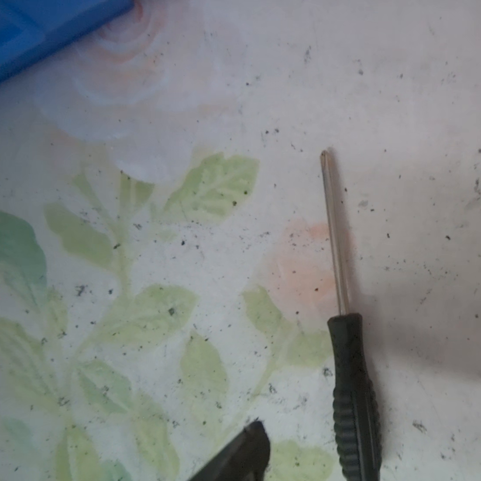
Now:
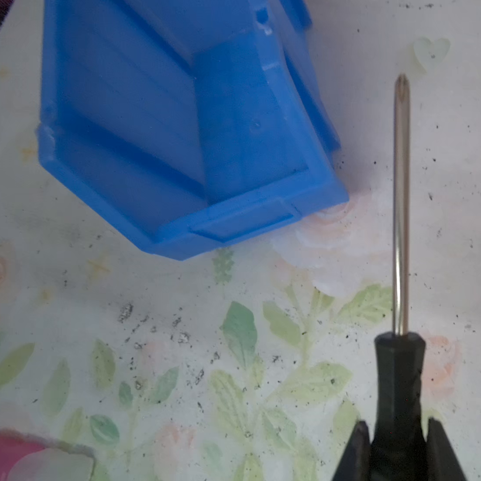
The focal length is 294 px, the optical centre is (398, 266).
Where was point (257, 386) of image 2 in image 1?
[62, 333]
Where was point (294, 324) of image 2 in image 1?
[99, 234]
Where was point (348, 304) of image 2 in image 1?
[178, 191]
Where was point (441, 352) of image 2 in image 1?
[325, 247]
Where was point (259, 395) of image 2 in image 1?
[66, 345]
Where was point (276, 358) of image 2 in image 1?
[81, 289]
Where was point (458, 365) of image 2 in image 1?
[353, 263]
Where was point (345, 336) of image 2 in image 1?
[180, 242]
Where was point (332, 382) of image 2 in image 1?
[171, 312]
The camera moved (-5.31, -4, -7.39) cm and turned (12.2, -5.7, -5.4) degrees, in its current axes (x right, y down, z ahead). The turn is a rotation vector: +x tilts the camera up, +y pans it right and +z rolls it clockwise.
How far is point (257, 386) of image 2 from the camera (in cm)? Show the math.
Same point in image 1: (62, 333)
Lens distortion: small, but non-square pixels can throw off triangulation
Estimated depth ≈ 23.9 cm
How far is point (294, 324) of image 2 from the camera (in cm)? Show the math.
Same point in image 1: (99, 234)
Lens distortion: small
With the camera's turn undone = (99, 234) rotated by (-12.2, 5.7, 5.4) degrees = (157, 273)
Parallax in x = 157 - 294 = -137 px
Pixels from centre = 157 - 398 = -241 px
Depth = (focal length · move right - pixels from centre · move ahead) / parallax = (294 · (-5.31) - (-241) · (-7.39)) / (-137) = (-1561.14 - 1780.99) / (-137) = -3342.13 / (-137) = 24.4 cm
